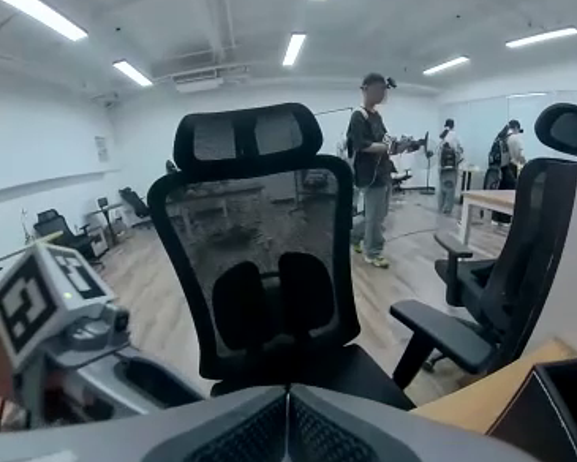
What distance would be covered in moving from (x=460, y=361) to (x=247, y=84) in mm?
5831

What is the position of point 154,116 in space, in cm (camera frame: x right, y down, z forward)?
(-295.8, -263.5, 482.2)

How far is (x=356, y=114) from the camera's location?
1.93 m

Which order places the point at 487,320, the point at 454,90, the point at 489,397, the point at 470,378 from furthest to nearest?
the point at 454,90
the point at 470,378
the point at 487,320
the point at 489,397

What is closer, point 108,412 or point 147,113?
point 108,412

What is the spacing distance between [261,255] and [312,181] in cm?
23.4

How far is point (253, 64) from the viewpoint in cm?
453.3

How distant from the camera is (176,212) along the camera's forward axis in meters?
0.55

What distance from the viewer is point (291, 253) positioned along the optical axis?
2.015 ft

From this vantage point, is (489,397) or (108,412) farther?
(489,397)

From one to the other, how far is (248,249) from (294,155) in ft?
0.87

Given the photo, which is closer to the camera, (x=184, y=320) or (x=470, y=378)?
(x=470, y=378)

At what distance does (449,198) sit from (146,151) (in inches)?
246.18

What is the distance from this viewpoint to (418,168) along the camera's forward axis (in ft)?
17.49

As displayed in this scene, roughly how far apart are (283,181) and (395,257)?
2149 millimetres

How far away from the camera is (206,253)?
0.57 m

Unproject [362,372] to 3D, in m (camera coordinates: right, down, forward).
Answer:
(0.207, 0.385, 0.566)

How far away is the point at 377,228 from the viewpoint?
222.6 centimetres

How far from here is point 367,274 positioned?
2094 millimetres

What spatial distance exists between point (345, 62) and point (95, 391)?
19.413ft

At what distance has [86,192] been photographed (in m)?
3.78

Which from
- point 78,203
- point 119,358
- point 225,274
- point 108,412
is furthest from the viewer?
point 78,203

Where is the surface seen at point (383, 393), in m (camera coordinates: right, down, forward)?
(0.241, 0.400, 0.487)
